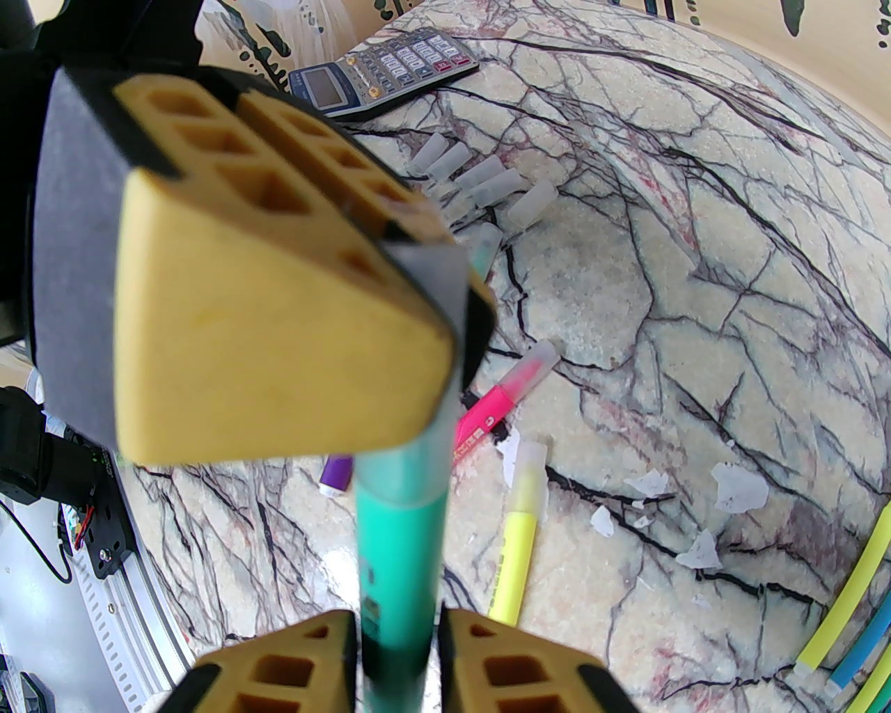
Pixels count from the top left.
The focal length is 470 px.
Sweeping a ruler's edge bottom-to-top across the picture, which object does it meet first, the calculator at pixel (372, 80) or the yellow pen at pixel (530, 479)? -> the yellow pen
In an unmirrored copy of the camera image, which side of the yellow pen at pixel (530, 479) would the calculator at pixel (372, 80) appear on: left or right? -> left
From the camera's view, which side of the yellow pen at pixel (530, 479) should you push, left or right, to slide it away from the calculator at pixel (372, 80)? -> left
With fake shallow focus locked on the nearest part of the scene, which of the green pen at pixel (400, 484) or the calculator at pixel (372, 80) would look softer? -> the calculator
If the photo were flipped upside down, which of the yellow pen at pixel (530, 479) or the calculator at pixel (372, 80) would end up nearer the bottom edge? -> the calculator
If someone wrongly assumed the yellow pen at pixel (530, 479) and the green pen at pixel (400, 484) were equally far from the camera, would they overestimate or underestimate how big the green pen at pixel (400, 484) is compared with the yellow pen at pixel (530, 479)? -> overestimate
